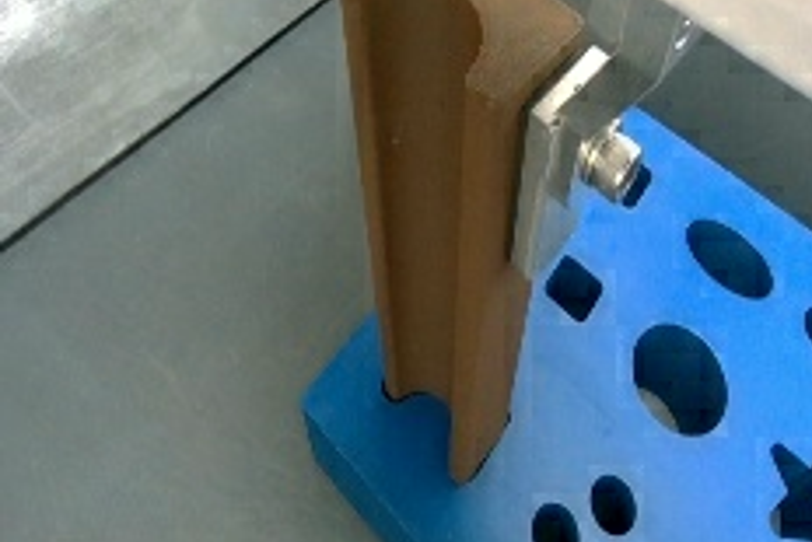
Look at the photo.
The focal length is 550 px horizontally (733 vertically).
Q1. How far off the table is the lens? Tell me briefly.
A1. It's 0.266 m up.

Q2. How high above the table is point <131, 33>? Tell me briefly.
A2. It's 0.036 m up.

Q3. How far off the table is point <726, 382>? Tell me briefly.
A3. It's 0.050 m up.

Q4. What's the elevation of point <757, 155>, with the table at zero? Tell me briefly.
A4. It's 0.018 m up.

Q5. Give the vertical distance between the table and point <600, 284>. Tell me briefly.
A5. It's 0.049 m up.

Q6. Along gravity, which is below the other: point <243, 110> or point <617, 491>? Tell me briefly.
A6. Point <243, 110> is lower.

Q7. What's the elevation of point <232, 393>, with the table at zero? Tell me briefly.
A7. It's 0.000 m up.

